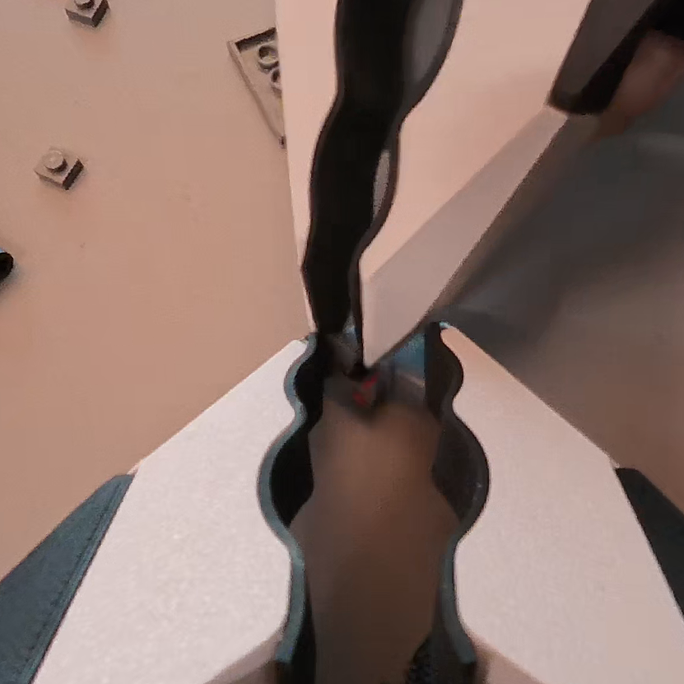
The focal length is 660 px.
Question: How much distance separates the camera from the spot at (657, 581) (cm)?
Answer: 7.2

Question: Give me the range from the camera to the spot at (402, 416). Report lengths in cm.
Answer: 15.1

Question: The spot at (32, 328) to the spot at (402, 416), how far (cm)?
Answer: 8.8

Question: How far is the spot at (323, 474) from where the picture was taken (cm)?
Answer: 14.6

